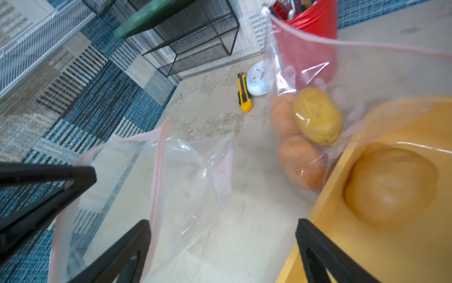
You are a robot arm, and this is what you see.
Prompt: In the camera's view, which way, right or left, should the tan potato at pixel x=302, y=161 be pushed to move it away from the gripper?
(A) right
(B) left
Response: (A)

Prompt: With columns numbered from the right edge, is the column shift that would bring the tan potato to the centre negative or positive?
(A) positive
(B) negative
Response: (A)

